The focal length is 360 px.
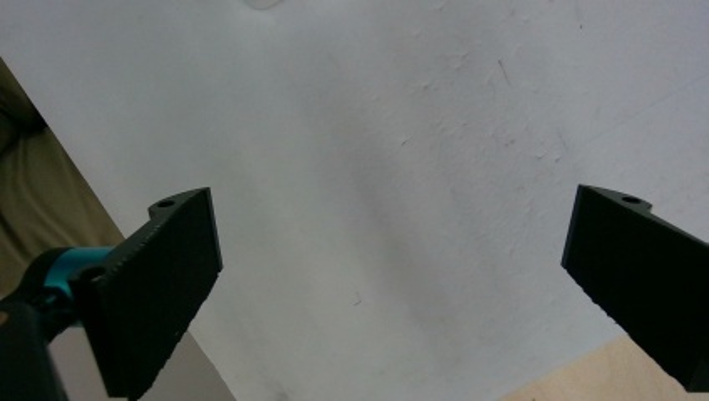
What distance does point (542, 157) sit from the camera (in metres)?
0.212

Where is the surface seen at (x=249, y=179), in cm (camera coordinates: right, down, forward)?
(-6.0, -1.2, 21.0)

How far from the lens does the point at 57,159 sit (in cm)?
31.8

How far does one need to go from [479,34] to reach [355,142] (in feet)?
0.300

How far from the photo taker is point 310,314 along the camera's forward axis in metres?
0.223

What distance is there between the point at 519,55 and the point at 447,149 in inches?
2.57

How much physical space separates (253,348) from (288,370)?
0.085 ft

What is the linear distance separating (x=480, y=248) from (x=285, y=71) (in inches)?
6.06

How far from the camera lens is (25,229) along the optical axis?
0.315m

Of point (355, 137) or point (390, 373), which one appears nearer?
point (355, 137)

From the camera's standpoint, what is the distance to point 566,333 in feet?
0.748

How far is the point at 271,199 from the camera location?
21.2 cm

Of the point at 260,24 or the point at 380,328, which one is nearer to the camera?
the point at 260,24

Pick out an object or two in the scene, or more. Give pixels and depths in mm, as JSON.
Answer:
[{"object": "table", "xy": [584, 375], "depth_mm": 238}]

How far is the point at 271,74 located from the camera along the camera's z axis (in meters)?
0.202

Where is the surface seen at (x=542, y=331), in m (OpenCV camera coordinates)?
(0.119, 0.083, 0.228)

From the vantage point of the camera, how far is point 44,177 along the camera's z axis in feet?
1.042

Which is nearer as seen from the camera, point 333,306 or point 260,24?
point 260,24
